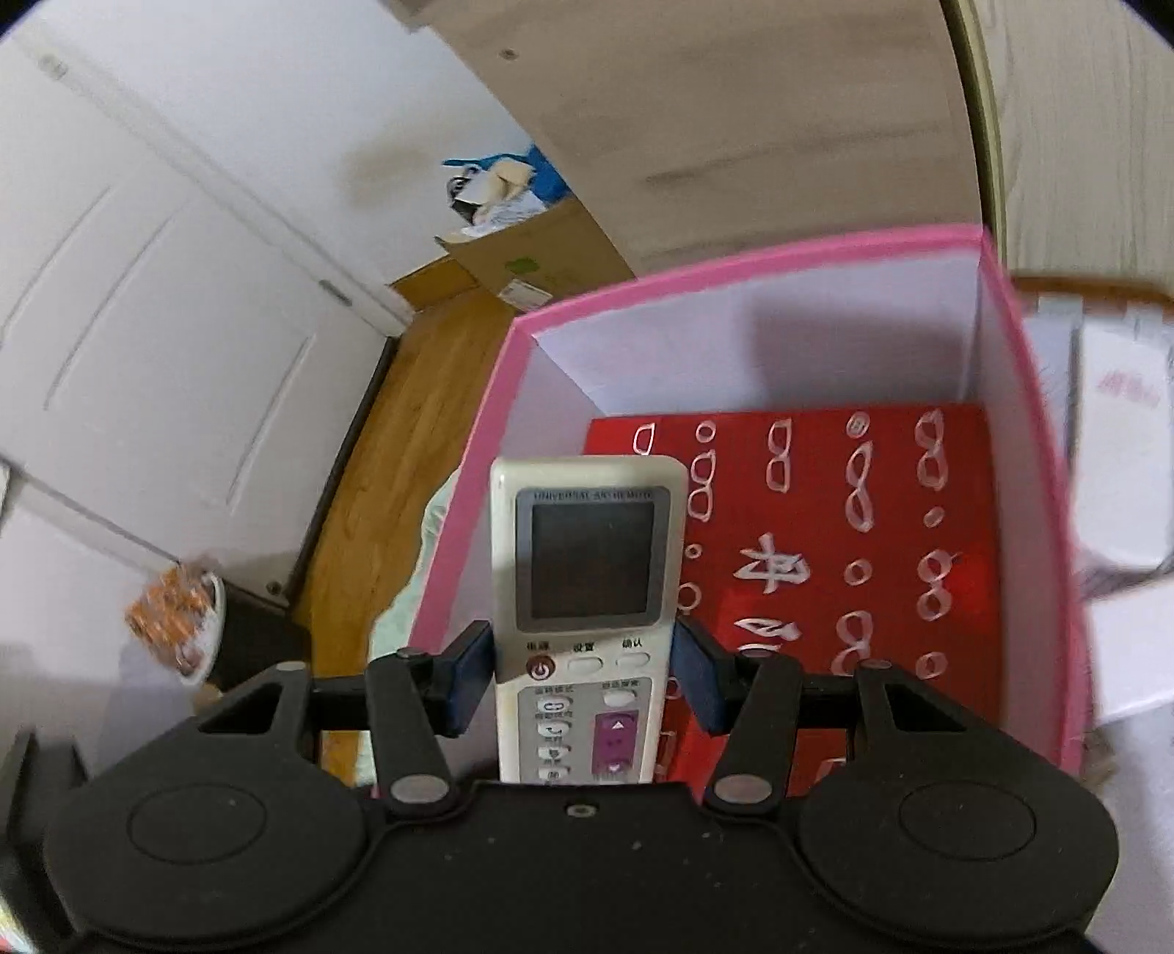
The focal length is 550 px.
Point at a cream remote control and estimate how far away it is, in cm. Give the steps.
Location: (588, 534)
Edges: (492, 620), (673, 620)
Apparent size = 673 - 492 = 181 px
Real size ~ 4.3 cm
Distance from the camera = focal length * real size / apparent size = 550 * 4.3 / 181 = 13.1 cm
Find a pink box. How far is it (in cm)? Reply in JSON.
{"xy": [902, 316], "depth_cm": 18.0}
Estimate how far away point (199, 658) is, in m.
0.835
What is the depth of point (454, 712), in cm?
9.8
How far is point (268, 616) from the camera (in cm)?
98.4
